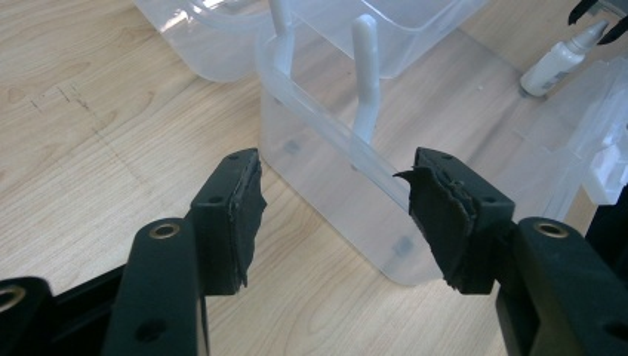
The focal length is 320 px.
To grasp the white bottle, the gripper must open about 2.9 cm.
